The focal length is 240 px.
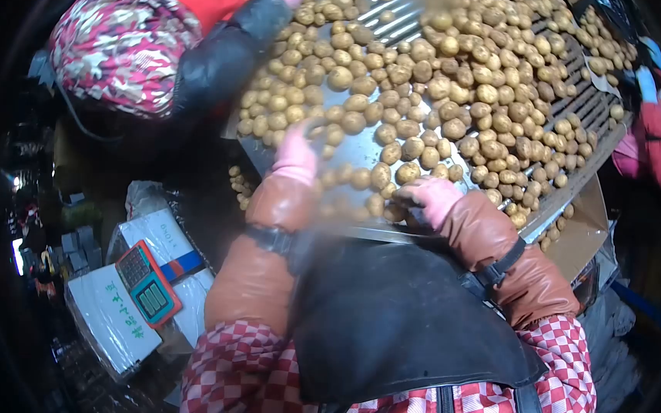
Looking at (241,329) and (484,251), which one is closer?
(241,329)

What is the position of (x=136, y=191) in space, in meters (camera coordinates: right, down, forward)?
(-1.004, -0.075, 0.914)

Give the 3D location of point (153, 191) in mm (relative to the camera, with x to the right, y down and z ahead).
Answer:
(-974, -82, 1028)

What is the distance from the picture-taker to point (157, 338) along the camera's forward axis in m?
0.668

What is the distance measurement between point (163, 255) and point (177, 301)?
268 mm

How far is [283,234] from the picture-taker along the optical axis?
0.362m

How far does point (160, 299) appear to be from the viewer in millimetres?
535

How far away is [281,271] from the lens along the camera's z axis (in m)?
0.349

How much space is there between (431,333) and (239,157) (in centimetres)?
92.4

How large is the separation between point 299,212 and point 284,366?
234mm

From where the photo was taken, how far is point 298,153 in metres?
0.376

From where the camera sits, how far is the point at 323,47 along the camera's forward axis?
1.520ft

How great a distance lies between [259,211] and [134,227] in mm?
713

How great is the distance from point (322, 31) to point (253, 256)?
557mm

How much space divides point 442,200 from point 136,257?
83.0cm

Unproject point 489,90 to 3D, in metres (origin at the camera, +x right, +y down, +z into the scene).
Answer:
(0.330, -0.245, 0.370)

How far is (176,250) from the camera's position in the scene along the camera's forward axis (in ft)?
2.664

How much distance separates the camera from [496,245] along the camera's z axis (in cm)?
27.8

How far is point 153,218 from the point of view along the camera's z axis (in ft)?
2.548
